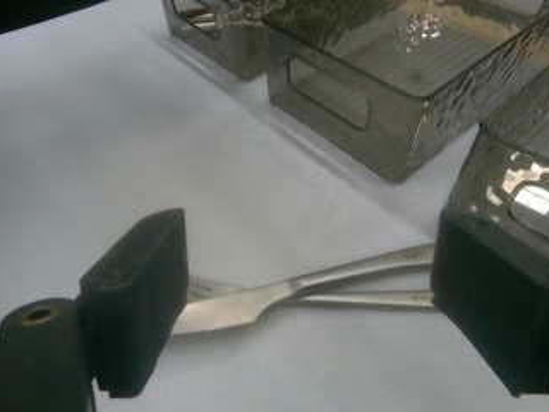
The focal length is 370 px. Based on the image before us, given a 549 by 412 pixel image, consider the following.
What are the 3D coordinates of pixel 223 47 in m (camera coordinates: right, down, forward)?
(-0.049, -0.153, 0.360)

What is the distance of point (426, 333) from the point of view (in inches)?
8.18

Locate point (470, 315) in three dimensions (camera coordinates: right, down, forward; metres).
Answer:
(0.045, 0.025, 0.085)

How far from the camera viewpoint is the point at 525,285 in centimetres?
6.9

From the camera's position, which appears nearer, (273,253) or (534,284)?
(534,284)

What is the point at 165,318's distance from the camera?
0.083 metres

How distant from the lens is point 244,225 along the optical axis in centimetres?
26.2

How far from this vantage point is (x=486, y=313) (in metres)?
0.080

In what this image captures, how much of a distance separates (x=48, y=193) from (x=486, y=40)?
17.84 inches

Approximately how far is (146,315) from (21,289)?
21.8 centimetres

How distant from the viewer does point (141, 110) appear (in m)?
0.350

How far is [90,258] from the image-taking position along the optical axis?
0.250 meters

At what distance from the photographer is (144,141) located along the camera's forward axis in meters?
0.322

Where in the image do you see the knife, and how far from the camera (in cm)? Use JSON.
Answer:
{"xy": [254, 304], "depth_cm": 20.9}

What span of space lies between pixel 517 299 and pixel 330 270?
0.509ft

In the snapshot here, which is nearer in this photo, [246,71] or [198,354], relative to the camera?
[198,354]

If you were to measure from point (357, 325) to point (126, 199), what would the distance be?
7.42 inches

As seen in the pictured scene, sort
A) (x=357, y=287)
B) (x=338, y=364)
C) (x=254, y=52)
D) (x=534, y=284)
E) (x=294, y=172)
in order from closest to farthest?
(x=534, y=284) → (x=338, y=364) → (x=357, y=287) → (x=294, y=172) → (x=254, y=52)
